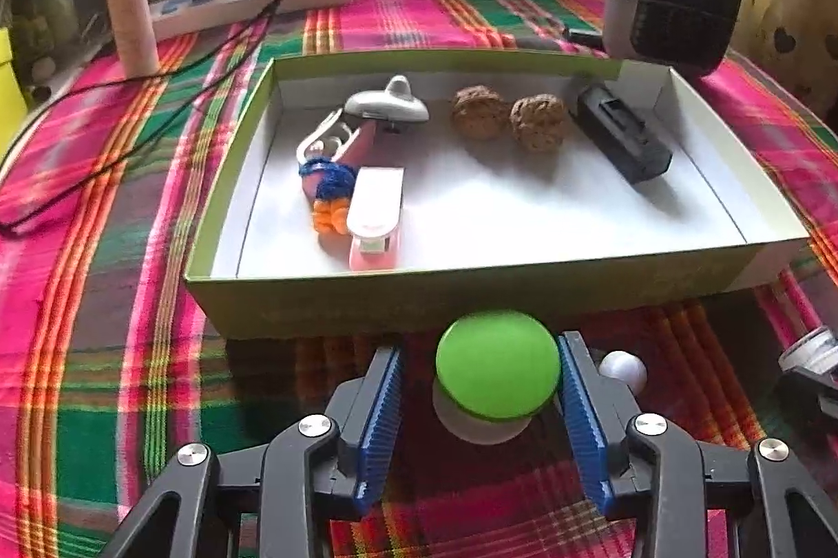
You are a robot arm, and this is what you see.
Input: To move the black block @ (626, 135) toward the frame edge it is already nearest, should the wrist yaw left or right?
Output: left
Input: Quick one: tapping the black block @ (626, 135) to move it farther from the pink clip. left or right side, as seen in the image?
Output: left
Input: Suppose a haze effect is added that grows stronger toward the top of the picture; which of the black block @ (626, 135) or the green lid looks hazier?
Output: the black block
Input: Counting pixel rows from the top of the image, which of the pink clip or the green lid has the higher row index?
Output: the green lid
